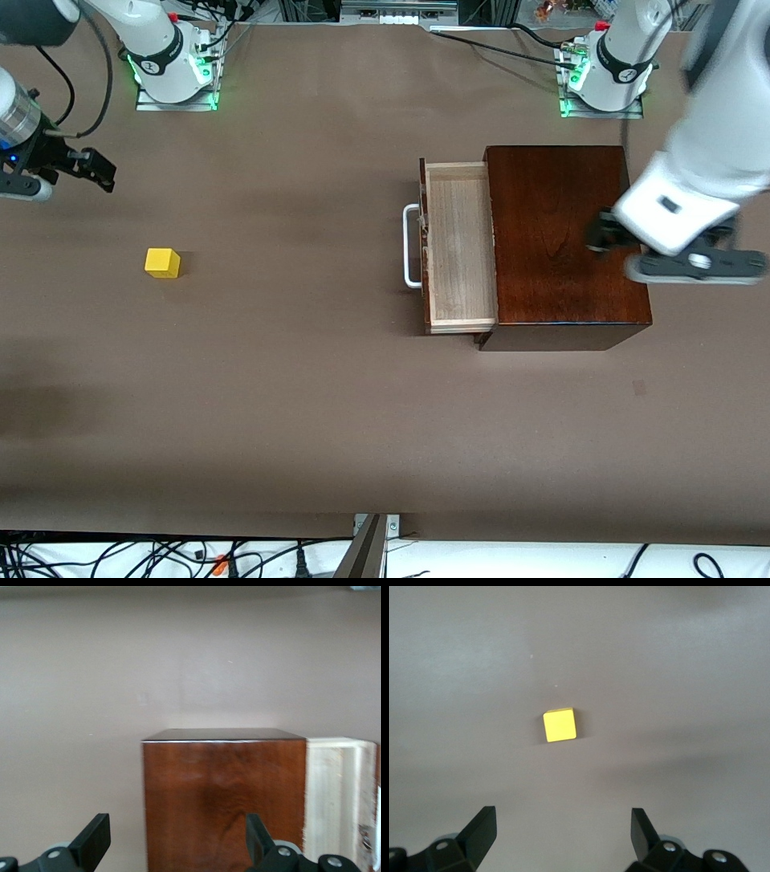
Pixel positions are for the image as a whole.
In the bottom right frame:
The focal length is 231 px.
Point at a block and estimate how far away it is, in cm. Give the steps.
Pixel: (559, 724)
Edges: (544, 727), (575, 722)
Size in the image = sqrt((575 - 544)^2 + (727 - 722)^2) = 31 px
Physical size ≈ 5.4 cm
Depth = focal length * physical size / size in the image = 231 * 5.4 / 31 = 40.2 cm
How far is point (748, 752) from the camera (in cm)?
45.3
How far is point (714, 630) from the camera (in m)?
0.410
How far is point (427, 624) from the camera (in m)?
0.402
